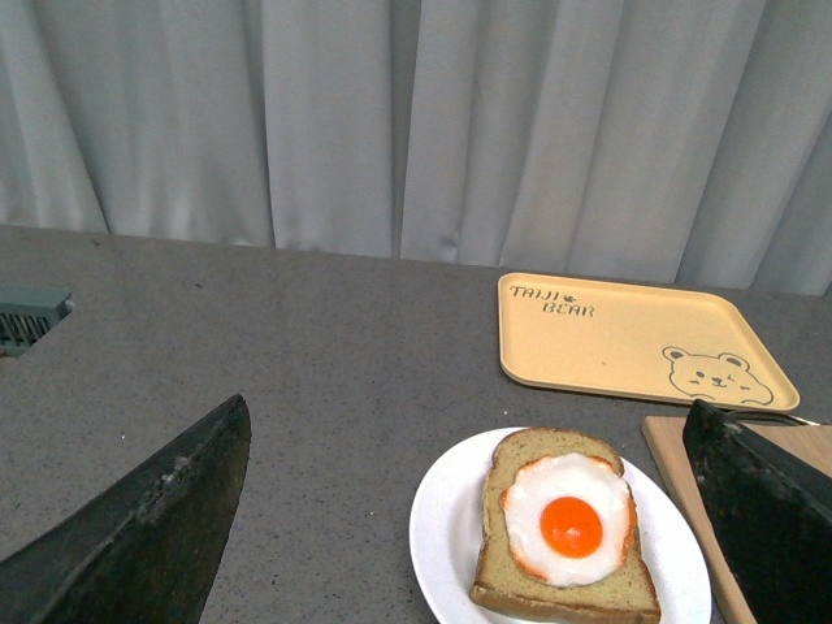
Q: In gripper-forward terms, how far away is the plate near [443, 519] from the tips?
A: Ignoring sideways offset, the plate near [443, 519] is ahead of the fingertips along the gripper's axis by 16.9 cm.
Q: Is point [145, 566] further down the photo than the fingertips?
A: Yes.
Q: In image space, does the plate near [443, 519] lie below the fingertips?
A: Yes.
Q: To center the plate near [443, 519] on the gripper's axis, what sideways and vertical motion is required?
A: The alignment correction needed for the plate near [443, 519] in the gripper frame is 1.0 cm to the right and 24.0 cm down.
